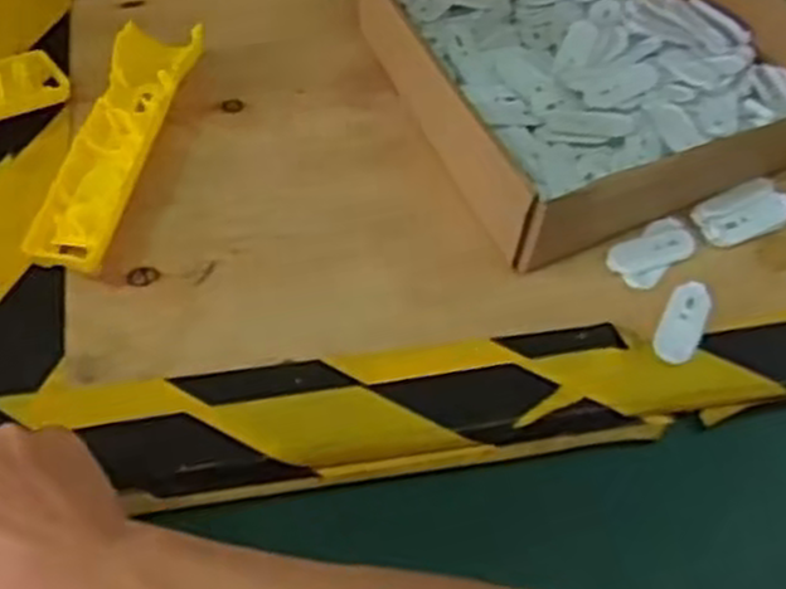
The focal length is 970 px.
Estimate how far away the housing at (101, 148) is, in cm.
53.2
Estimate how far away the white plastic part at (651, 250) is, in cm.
51.5
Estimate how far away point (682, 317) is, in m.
0.482
